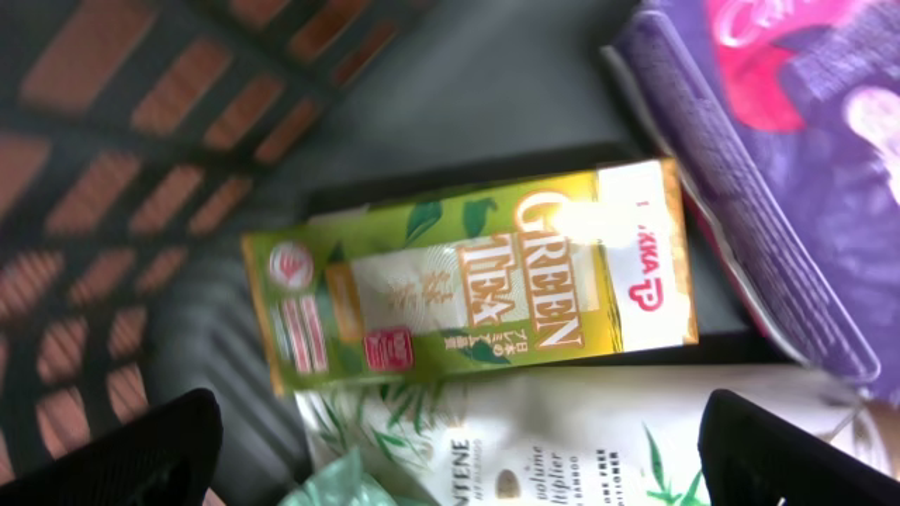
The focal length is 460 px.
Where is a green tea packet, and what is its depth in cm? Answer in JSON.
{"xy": [523, 273], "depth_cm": 13.2}
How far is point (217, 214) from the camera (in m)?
0.158
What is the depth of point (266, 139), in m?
0.144
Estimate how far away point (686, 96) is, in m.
0.111
